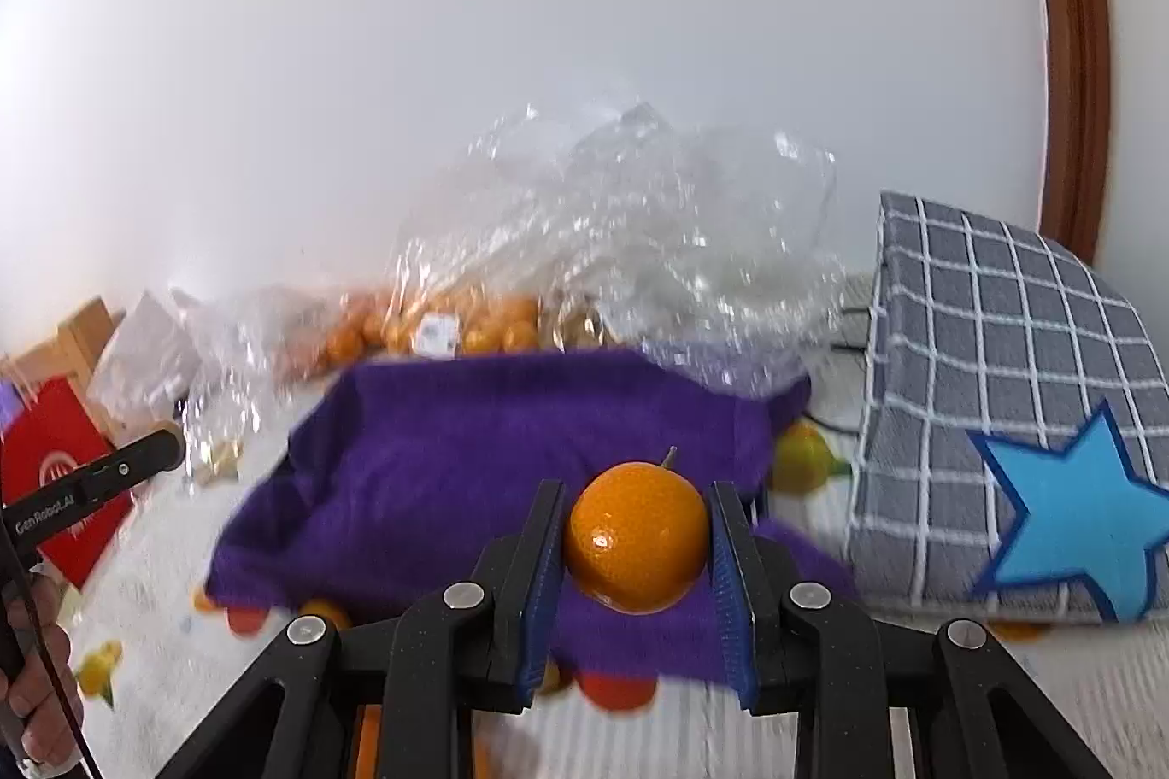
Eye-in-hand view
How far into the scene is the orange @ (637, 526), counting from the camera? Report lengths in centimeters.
10.2 cm.

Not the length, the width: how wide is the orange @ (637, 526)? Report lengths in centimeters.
3.0 cm.

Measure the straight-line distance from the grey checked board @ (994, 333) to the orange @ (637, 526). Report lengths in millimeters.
315 mm.

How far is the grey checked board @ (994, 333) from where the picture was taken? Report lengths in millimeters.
296 mm.

